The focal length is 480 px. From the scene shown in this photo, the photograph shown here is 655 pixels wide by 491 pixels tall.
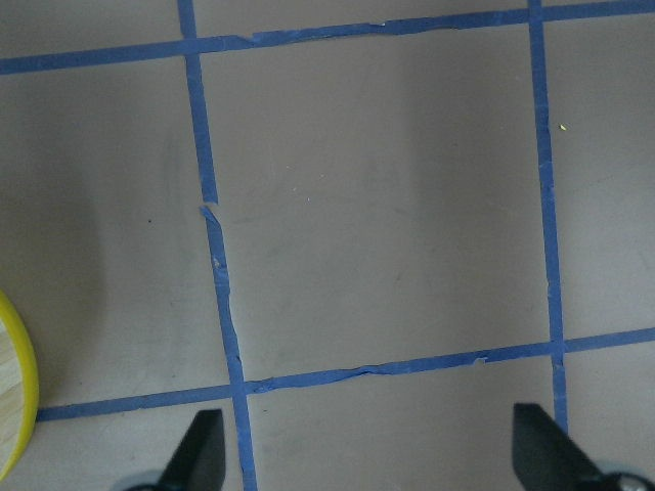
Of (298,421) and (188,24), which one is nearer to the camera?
(188,24)

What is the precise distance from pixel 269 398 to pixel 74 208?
0.19 meters

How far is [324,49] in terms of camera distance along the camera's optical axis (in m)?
0.32

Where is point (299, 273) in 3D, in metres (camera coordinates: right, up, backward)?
(-0.021, -0.020, -0.333)

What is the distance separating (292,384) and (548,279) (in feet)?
0.66

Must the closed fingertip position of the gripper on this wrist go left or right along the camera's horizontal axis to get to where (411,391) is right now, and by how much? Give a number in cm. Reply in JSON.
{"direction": "right", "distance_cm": 4.8}

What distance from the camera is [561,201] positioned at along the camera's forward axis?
13.35 inches

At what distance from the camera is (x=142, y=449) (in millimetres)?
339

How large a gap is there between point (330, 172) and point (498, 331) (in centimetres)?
16.8

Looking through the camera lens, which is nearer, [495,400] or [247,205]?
[247,205]

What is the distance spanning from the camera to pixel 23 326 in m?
0.32

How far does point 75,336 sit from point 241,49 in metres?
0.23

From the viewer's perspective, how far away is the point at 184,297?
330 millimetres

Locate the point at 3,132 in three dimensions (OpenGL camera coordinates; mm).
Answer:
(-214, 74, -310)

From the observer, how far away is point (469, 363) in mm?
348

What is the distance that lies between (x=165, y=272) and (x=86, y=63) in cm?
14.6

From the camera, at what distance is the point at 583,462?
0.11 meters

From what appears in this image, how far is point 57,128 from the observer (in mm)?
312

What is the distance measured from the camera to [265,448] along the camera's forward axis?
1.133 feet

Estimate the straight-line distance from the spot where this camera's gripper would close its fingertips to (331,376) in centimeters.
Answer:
18.6

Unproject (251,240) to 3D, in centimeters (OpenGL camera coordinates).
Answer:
(-5.4, 0.3, -32.9)

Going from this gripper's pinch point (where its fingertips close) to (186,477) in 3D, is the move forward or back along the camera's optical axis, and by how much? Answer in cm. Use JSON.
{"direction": "back", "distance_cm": 5.0}

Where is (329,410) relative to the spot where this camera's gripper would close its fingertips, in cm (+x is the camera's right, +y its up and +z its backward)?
(-1.2, -6.2, -18.5)

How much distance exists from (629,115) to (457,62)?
12.9cm
